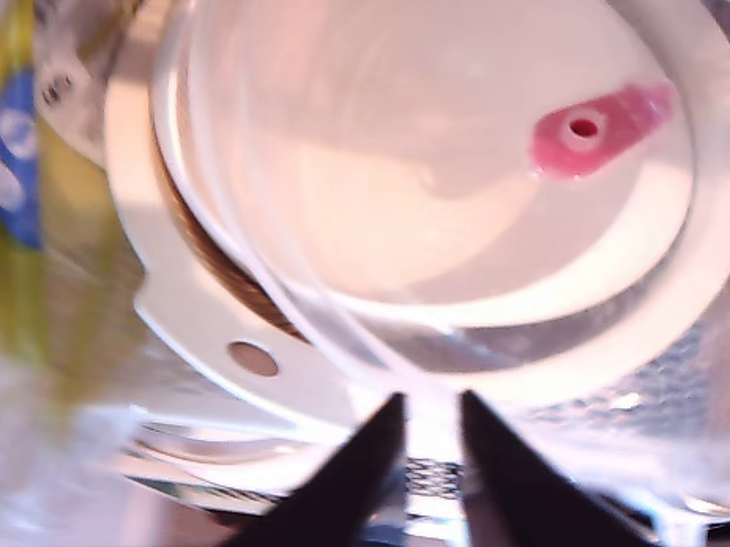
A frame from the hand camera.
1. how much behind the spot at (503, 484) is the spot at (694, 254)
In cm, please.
15.6
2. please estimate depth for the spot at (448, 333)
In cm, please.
24.5
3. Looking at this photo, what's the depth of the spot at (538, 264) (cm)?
25.1
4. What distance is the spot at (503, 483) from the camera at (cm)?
9.4
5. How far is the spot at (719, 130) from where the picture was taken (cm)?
27.1
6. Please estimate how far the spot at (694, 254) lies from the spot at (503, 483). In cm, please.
18.9
